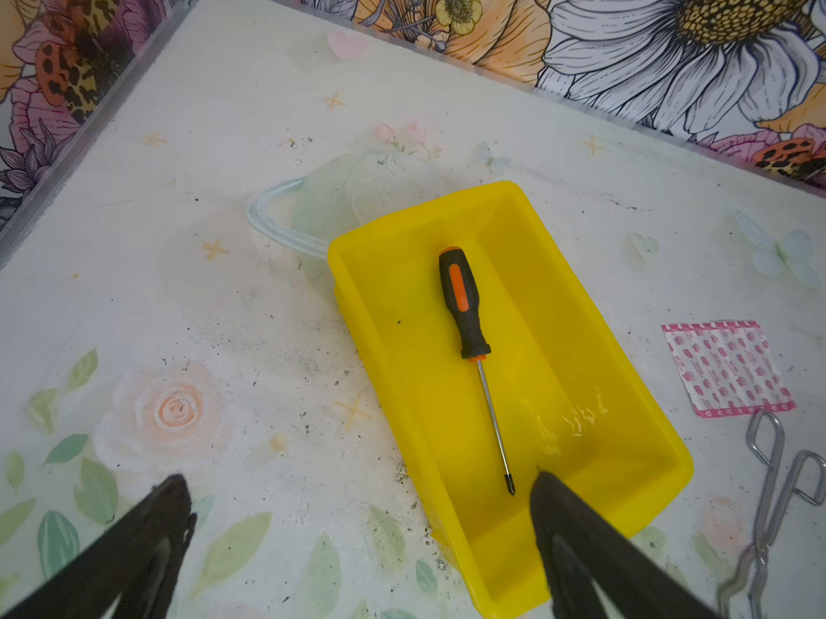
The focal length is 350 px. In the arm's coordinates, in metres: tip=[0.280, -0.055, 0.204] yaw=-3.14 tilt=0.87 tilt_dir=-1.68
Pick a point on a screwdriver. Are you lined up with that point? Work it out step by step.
Screwdriver: pixel (455, 269)
Spot straight below the gripper: (327, 472)
Error right in the image ≈ 0.106 m
Error up in the image ≈ 0.154 m
Image right, in the arm's axes = (cos(yaw), sin(yaw)) = (cos(-3.14), sin(-3.14)) = (-1.000, -0.002)
Image up, in the arm's axes = (-sin(yaw), cos(yaw)) = (0.002, -1.000)
Move = error right * image right + error up * image up = 0.106 * (-1.000, -0.002) + 0.154 * (0.002, -1.000) = (-0.106, -0.154) m
Target = tip + move = (0.280, -0.055) + (-0.106, -0.154) = (0.174, -0.209) m
Distance to move = sqrt((-0.106)^2 + (-0.154)^2) = 0.187 m
Lined up (within 0.02 m)? 0.187 >= 0.02, so no
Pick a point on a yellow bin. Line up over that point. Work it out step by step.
Yellow bin: pixel (582, 422)
Spot straight below the gripper: (327, 472)
Error right in the image ≈ 0.223 m
Error up in the image ≈ 0.035 m
Image right, in the arm's axes = (cos(yaw), sin(yaw)) = (cos(-3.14), sin(-3.14)) = (-1.000, -0.002)
Image up, in the arm's axes = (-sin(yaw), cos(yaw)) = (0.002, -1.000)
Move = error right * image right + error up * image up = 0.223 * (-1.000, -0.002) + 0.035 * (0.002, -1.000) = (-0.223, -0.035) m
Target = tip + move = (0.280, -0.055) + (-0.223, -0.035) = (0.057, -0.090) m
Distance to move = sqrt((-0.223)^2 + (-0.035)^2) = 0.226 m
Lined up already (within 0.02 m)? 0.226 >= 0.02, so no
